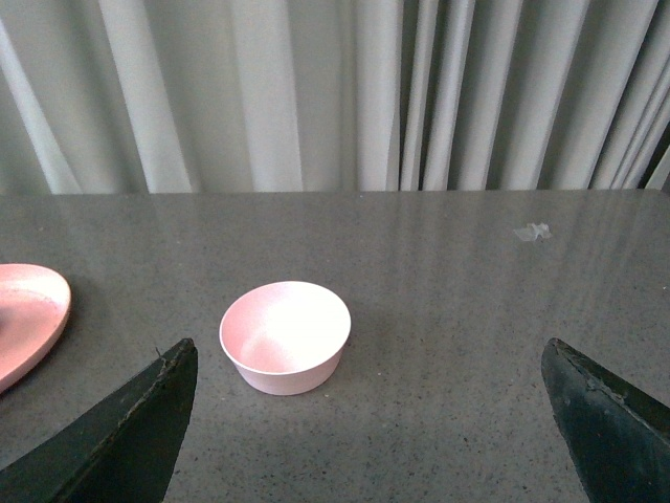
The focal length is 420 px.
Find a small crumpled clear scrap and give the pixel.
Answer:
(532, 234)

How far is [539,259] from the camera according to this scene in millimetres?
538

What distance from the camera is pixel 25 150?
686 mm

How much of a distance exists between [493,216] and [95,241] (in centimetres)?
58.3

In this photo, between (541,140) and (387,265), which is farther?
(541,140)

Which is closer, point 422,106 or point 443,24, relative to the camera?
point 443,24

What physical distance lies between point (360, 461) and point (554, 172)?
614 millimetres

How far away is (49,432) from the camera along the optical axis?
33.4cm

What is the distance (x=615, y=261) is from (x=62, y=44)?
0.81 metres

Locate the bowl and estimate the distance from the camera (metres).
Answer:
(285, 336), 0.419 metres

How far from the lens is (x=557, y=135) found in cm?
67.1

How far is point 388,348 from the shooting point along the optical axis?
0.41 m

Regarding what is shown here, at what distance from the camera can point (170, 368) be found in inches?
3.35

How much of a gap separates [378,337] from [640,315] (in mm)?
288

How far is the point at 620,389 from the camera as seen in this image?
79 mm

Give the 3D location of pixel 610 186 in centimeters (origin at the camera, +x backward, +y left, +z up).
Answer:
(-70.3, -46.9, 12.0)

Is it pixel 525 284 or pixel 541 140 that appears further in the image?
pixel 541 140

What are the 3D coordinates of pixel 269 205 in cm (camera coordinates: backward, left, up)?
(-66.8, 10.5, 8.1)

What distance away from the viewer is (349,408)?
0.35 m
